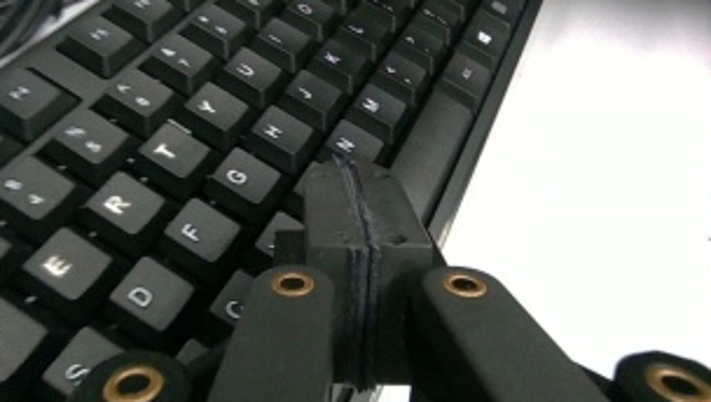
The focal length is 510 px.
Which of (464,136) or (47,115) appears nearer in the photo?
(47,115)

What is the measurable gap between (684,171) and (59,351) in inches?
8.73

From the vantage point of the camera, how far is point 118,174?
0.387ft

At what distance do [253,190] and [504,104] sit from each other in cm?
11.7

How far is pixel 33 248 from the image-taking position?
0.107 metres

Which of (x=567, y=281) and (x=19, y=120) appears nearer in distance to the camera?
(x=19, y=120)

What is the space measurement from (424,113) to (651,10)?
18.8cm

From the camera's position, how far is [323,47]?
162mm

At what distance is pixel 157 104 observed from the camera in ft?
0.428

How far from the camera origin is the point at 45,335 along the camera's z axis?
0.096 meters

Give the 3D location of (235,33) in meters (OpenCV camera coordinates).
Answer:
(-0.038, -0.052, 0.152)

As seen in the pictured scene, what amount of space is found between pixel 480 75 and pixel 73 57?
0.132m

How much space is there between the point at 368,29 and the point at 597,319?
0.382ft

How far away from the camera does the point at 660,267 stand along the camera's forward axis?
180 mm

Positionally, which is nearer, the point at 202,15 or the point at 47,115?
the point at 47,115

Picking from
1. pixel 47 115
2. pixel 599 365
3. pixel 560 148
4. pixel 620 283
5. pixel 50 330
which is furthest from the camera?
pixel 560 148

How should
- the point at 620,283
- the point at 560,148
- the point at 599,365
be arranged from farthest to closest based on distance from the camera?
the point at 560,148, the point at 620,283, the point at 599,365

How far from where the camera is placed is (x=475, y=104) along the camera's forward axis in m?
0.174

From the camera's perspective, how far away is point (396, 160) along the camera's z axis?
0.149m

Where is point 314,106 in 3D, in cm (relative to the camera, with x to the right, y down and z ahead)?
(-1.2, -2.8, 14.8)

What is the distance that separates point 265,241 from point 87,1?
0.122 meters

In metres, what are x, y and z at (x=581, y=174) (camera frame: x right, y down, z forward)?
(0.081, -0.010, 0.193)

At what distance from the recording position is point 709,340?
0.170 m
